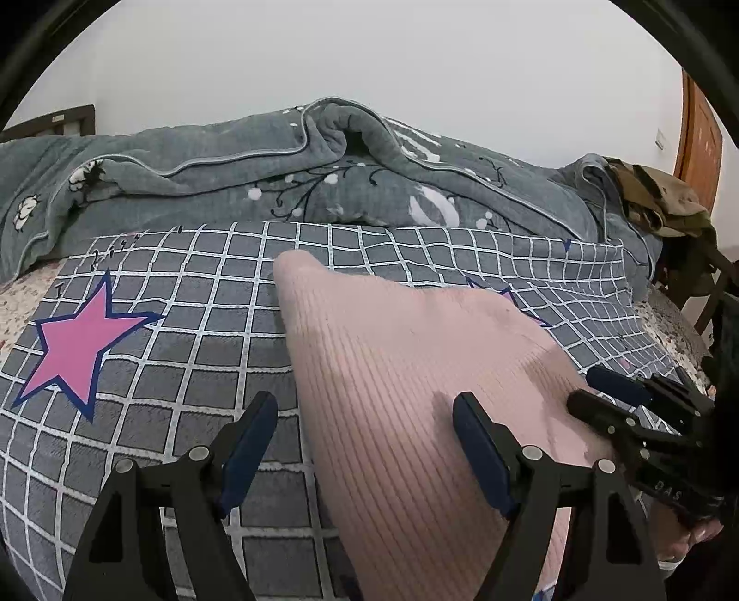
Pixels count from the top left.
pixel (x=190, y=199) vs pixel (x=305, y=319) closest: pixel (x=305, y=319)
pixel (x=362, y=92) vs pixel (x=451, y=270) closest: pixel (x=451, y=270)
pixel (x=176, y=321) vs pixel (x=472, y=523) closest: pixel (x=472, y=523)
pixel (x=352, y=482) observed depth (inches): 3.7
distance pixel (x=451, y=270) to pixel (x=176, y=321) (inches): 12.5
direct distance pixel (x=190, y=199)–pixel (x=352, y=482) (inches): 15.5
